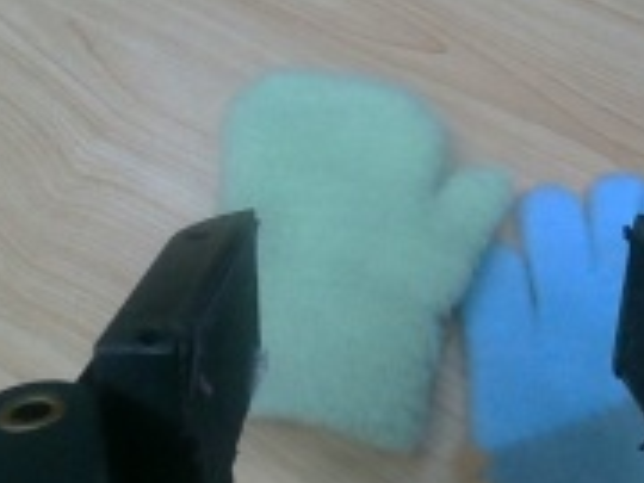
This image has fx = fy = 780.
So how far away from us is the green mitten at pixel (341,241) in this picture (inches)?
8.4 in
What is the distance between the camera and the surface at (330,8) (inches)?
11.1 in
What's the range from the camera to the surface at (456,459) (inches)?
8.0 in
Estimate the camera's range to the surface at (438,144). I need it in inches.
8.8 in
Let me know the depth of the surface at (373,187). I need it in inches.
8.6 in
